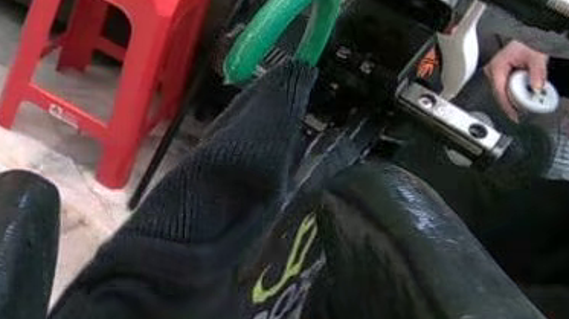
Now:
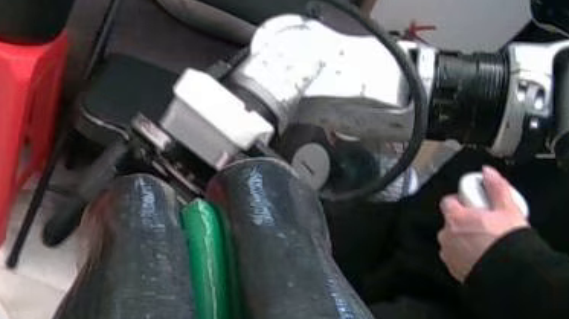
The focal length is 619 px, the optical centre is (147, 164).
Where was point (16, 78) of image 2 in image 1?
[158, 14]
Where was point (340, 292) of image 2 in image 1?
on the gripper
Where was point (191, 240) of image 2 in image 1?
on the gripper
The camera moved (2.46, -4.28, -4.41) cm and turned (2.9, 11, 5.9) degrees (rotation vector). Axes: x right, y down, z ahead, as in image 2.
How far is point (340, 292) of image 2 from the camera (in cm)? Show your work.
Match in image 1: it moves with the camera, so can't triangulate
Estimated depth ≈ 6.6 cm
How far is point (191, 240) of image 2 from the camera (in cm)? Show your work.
Match in image 1: it moves with the camera, so can't triangulate
Estimated depth ≈ 7.9 cm
